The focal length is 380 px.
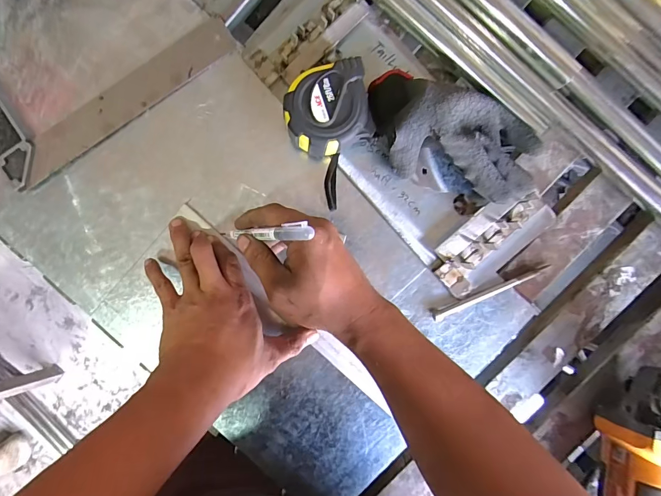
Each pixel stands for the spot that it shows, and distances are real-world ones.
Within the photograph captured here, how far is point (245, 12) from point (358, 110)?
0.173 m

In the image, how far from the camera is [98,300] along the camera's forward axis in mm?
417

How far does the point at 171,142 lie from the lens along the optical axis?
1.341 ft

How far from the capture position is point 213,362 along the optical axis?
1.066 ft

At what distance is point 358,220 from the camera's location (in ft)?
1.406

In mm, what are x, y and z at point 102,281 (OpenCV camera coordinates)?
(-265, 38, 417)

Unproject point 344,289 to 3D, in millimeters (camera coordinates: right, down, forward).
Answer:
(11, 35, 324)

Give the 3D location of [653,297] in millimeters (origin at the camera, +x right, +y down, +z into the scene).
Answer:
(350, 54, 456)

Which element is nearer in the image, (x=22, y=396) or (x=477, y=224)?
(x=477, y=224)

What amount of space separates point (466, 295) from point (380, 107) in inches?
8.75

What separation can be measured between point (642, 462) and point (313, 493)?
0.330 meters

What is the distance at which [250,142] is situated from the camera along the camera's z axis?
419 mm

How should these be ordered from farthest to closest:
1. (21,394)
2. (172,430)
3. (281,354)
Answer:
(21,394) → (281,354) → (172,430)

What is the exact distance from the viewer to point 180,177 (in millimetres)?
415

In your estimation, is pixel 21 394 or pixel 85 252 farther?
pixel 21 394

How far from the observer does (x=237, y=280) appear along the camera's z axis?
0.375 m

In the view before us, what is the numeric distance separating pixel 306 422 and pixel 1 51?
0.541m

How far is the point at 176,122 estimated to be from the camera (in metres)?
0.407

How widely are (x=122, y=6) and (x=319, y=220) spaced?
0.327 m

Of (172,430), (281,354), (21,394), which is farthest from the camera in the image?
(21,394)

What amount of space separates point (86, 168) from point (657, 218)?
2.042ft

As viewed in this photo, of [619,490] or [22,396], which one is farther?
[22,396]

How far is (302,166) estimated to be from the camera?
1.381 feet
